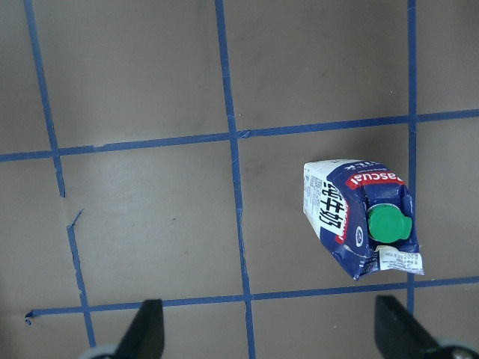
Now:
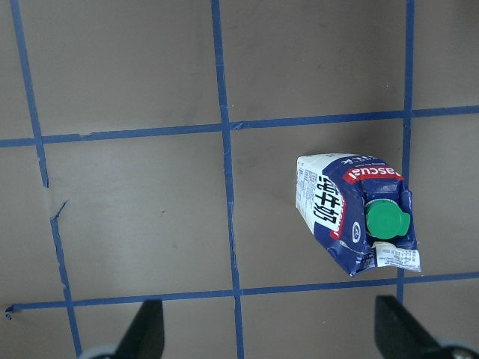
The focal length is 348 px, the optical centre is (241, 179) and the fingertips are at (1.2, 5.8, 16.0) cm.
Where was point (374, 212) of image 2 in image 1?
[376, 216]
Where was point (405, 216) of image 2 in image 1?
[406, 220]
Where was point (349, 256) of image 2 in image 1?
[353, 260]
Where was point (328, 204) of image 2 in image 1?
[333, 209]
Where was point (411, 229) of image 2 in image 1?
[413, 233]
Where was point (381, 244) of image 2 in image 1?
[384, 247]
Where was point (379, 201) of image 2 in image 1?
[381, 206]
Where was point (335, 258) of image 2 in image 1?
[340, 262]
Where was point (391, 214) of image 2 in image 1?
[393, 218]
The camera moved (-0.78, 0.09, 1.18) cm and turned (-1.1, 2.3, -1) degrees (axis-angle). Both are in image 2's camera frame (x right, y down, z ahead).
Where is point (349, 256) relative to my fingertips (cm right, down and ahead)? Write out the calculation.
Match in image 1: (353, 260)
Lens distortion: small
Corrected for the turn = (353, 260) rotated by (1.1, -2.3, 1) degrees = (336, 254)
Shift in x = 336 - 349 = -13 px
Pixels from centre = 336 - 241 = 95 px
Depth = (focal length * move right - pixels from centre * move ahead) / shift = (348 * (-0.78) - 95 * 1.18) / (-13) = (-271.44 - 112.1) / (-13) = -383.54 / (-13) = 29.5 cm
Right of the camera = (x - centre x) * depth / focal length = (349 - 241) * 29.5 / 348 = 9.2 cm
Down from the camera = (y - centre y) * depth / focal length = (256 - 179) * 29.5 / 348 = 6.5 cm
Offset = (right, down, depth) - fingertips = (9.2, 6.5, 29.5) - (1.2, 5.8, 16.0) = (8.0, 0.7, 13.5) cm
Between the fingers? no
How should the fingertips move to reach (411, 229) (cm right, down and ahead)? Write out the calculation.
Match in image 1: (413, 233)
Lens distortion: small
Corrected for the turn = (413, 233) rotated by (1.1, -2.3, 1) degrees = (395, 228)
Shift in x = 395 - 411 = -16 px
Pixels from centre = 395 - 241 = 154 px
Depth = (focal length * move right - pixels from centre * move ahead) / shift = (348 * (-0.78) - 154 * 1.18) / (-16) = (-271.44 - 181.72) / (-16) = -453.16 / (-16) = 28.3 cm
Right of the camera = (x - centre x) * depth / focal length = (411 - 241) * 28.3 / 348 = 13.8 cm
Down from the camera = (y - centre y) * depth / focal length = (229 - 179) * 28.3 / 348 = 4.1 cm
Offset = (right, down, depth) - fingertips = (13.8, 4.1, 28.3) - (1.2, 5.8, 16.0) = (12.6, -1.7, 12.3) cm
Between the fingers? no
